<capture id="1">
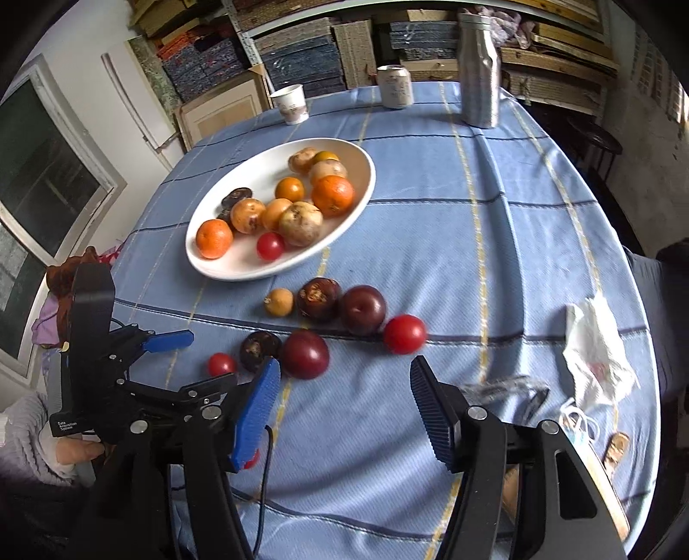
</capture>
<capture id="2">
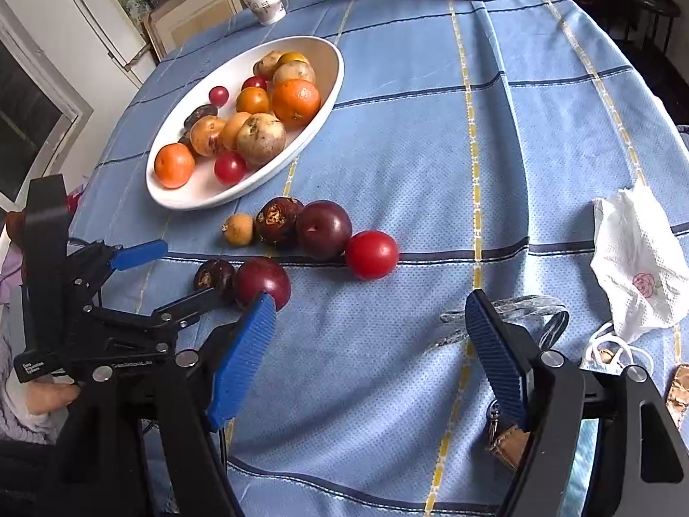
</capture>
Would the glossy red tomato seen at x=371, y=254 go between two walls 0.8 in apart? no
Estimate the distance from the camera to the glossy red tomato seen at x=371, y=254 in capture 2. I'd say 7.5 in.
